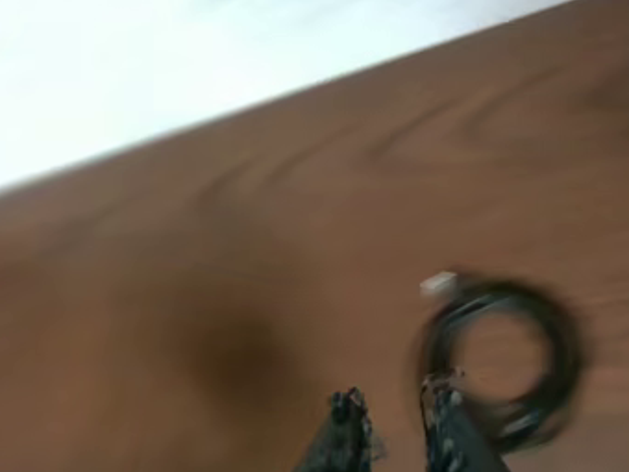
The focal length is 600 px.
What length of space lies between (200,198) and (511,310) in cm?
36.1

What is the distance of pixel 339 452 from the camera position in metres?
0.074

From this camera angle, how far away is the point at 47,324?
28.47 inches

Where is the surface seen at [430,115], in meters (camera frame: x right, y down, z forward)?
(0.107, -0.111, 0.544)

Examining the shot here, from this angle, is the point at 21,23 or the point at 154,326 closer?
the point at 21,23

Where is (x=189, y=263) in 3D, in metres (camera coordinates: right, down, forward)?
(-0.126, 0.029, 0.639)

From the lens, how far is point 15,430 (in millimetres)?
688

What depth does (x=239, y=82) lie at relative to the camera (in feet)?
2.054

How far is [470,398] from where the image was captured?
43.7 cm

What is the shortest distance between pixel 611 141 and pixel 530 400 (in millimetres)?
209

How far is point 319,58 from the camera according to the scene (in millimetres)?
581

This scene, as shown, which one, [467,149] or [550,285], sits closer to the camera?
[550,285]

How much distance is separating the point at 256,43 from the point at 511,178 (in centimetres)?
26.8

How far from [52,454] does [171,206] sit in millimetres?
280

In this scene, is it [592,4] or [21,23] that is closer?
[592,4]

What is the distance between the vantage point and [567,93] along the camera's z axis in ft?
1.569

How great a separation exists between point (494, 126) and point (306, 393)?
0.279 metres

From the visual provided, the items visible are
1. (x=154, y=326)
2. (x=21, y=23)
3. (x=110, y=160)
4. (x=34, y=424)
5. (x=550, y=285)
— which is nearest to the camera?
(x=550, y=285)

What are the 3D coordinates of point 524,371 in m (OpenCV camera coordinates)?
(0.154, 0.099, 0.423)

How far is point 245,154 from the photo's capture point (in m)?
0.652

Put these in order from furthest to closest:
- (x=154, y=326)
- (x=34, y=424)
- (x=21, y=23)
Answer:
1. (x=34, y=424)
2. (x=154, y=326)
3. (x=21, y=23)

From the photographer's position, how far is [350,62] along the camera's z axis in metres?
0.583

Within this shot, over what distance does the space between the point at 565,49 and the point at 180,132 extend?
0.434 metres
